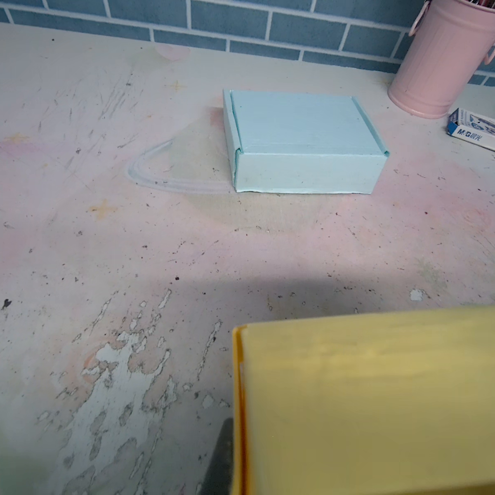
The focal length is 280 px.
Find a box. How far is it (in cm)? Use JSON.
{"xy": [304, 143], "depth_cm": 27.0}
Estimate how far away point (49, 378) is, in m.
0.181
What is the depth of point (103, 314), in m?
0.206
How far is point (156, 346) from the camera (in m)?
0.198
